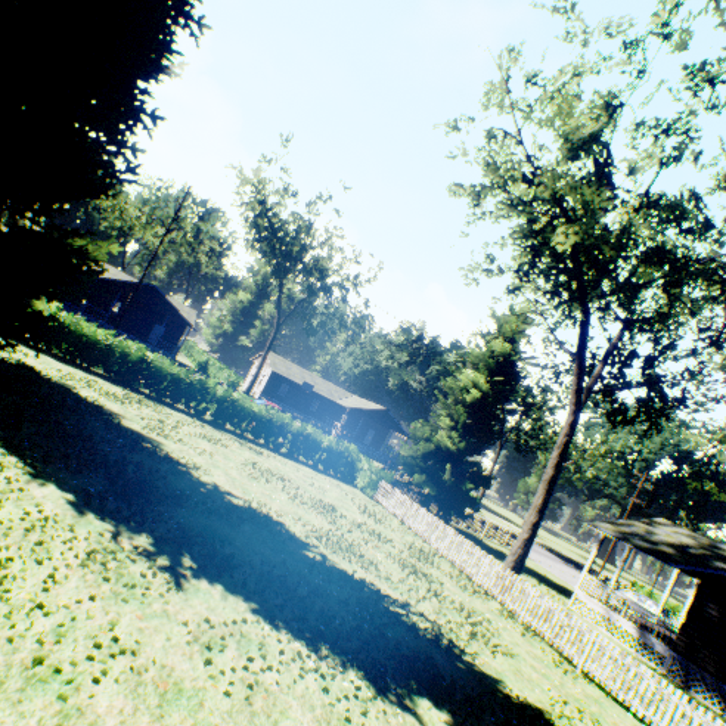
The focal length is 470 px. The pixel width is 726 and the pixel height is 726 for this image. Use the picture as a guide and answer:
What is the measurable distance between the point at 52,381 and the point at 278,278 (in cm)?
2857

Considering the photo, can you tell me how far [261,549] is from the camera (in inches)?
453

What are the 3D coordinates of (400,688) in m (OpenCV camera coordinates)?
(0.66, 5.92, 8.42)

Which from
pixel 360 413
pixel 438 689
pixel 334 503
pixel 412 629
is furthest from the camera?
pixel 360 413

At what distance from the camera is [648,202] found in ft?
55.5

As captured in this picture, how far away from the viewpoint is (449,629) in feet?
41.9

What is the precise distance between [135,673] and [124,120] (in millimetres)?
18020

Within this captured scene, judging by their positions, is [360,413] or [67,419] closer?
[67,419]

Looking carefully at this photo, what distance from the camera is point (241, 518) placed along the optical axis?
41.9 ft

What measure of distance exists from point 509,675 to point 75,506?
10.9 meters

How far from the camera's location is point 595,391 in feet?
71.4

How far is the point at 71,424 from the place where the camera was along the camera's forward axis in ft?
43.4

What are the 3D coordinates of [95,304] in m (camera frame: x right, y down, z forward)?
(-28.75, -6.13, 48.86)

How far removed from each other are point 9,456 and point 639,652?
86.8ft

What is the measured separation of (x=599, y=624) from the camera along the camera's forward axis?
25216mm

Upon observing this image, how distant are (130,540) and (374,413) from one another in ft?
180

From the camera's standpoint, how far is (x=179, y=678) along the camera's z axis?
5800 millimetres

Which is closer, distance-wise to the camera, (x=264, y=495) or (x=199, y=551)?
(x=199, y=551)

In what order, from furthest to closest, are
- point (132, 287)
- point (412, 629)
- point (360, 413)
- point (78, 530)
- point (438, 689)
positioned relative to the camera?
point (360, 413) → point (132, 287) → point (412, 629) → point (438, 689) → point (78, 530)

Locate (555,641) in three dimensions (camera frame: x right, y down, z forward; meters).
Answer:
(6.36, 9.33, 15.90)

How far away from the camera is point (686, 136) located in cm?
1577

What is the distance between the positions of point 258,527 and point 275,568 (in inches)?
91.9

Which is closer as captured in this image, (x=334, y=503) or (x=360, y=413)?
(x=334, y=503)
